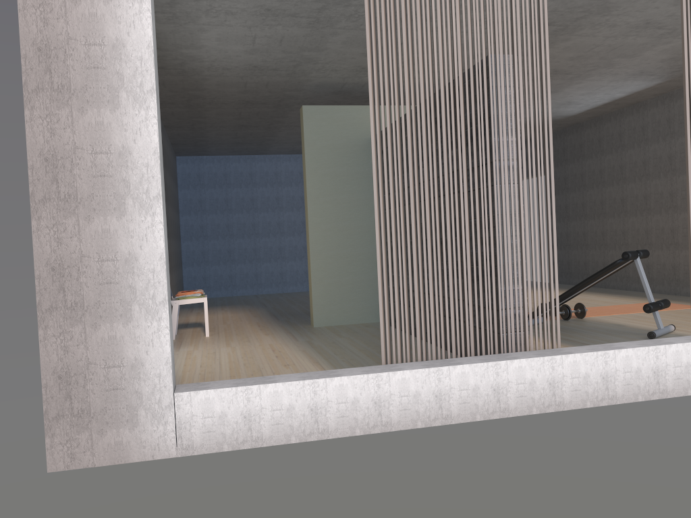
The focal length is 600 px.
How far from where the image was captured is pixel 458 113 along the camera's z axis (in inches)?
133

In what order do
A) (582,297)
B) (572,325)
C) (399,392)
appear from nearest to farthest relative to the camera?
(399,392) → (572,325) → (582,297)

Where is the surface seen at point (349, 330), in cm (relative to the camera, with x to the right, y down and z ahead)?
(5, 77, 640)

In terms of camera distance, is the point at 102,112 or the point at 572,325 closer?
the point at 102,112

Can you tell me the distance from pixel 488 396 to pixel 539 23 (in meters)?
2.18

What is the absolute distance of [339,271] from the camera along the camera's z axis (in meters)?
6.87

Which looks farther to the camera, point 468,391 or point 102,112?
point 468,391

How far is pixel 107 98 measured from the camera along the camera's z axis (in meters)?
2.78

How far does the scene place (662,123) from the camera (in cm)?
825

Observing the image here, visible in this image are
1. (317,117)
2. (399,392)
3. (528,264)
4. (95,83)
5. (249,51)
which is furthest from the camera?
(317,117)

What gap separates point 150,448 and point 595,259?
8704mm

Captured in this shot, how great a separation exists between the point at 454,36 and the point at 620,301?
18.4 ft

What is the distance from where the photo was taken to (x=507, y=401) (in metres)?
3.25

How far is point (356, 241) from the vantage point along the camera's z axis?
22.7ft

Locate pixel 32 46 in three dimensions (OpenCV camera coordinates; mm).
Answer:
(-1419, -964, 2710)

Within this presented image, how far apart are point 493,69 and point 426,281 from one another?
4.20ft

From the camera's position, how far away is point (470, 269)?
3.43m

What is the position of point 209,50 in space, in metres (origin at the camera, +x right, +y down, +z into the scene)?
(-1.25, -1.91, 5.50)

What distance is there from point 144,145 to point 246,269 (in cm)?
910

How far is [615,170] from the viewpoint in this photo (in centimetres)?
927

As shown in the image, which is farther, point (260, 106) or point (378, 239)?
point (260, 106)

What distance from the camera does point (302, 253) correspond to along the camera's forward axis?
1208 centimetres

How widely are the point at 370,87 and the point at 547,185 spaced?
1.19m
